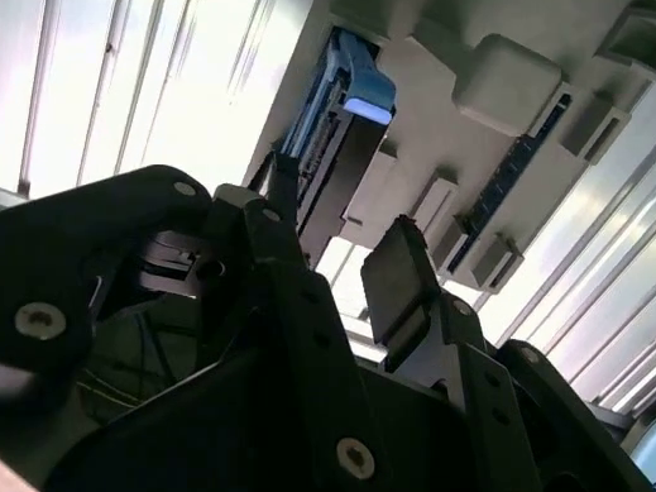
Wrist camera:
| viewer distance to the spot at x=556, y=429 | 10.1 centimeters |
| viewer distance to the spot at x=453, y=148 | 33.8 centimeters |
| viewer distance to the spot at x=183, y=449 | 6.3 centimeters |
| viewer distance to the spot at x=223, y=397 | 7.3 centimeters |
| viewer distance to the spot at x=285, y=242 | 10.7 centimeters |
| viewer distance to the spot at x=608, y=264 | 39.6 centimeters |
